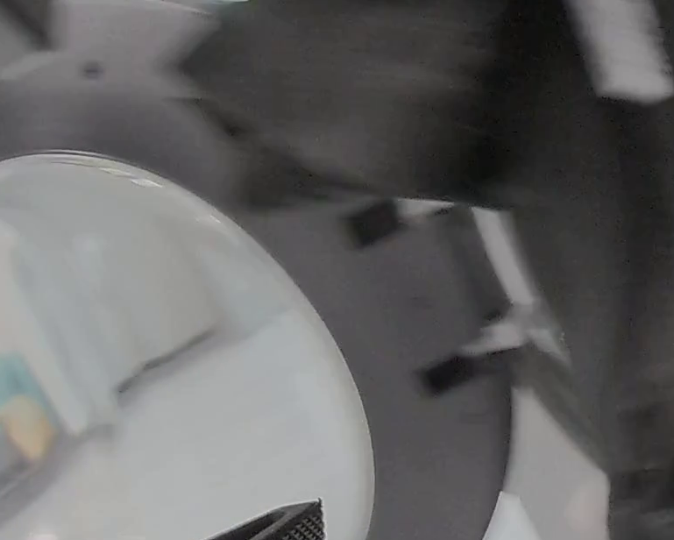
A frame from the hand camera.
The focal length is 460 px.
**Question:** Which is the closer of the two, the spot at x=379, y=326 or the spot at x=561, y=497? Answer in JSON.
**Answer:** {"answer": "spot at x=379, y=326"}

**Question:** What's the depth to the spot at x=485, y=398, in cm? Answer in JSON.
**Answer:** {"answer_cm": 20.1}

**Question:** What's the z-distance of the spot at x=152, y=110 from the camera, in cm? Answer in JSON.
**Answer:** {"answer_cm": 20.0}

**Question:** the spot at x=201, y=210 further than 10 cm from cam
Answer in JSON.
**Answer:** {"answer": true}

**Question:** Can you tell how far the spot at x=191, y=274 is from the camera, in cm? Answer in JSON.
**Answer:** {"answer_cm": 21.0}

